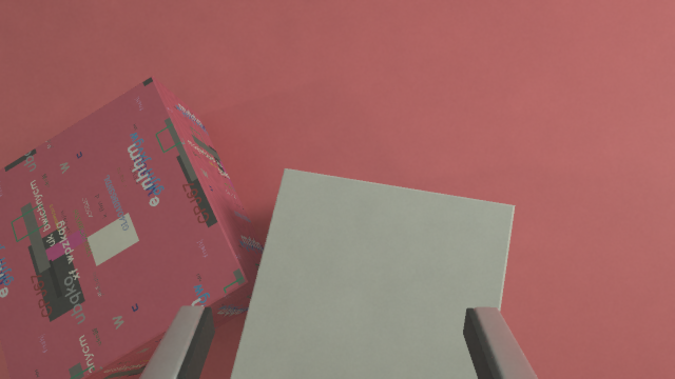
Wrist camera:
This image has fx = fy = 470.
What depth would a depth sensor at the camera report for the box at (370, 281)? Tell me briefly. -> Its depth is about 18.9 cm.
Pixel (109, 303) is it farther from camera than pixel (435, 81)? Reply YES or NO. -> NO.
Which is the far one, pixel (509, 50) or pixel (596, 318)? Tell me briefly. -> It's pixel (509, 50).
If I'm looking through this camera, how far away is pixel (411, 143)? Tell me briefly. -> The camera is 25.9 cm from pixel (411, 143).
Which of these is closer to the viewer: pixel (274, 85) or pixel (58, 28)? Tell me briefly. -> Looks like pixel (274, 85).
